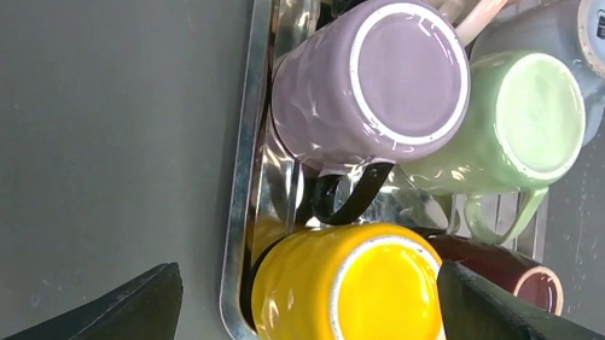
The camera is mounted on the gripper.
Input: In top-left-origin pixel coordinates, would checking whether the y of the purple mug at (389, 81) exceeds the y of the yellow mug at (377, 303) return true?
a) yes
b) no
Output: b)
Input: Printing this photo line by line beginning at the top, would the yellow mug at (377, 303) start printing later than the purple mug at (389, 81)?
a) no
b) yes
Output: b)
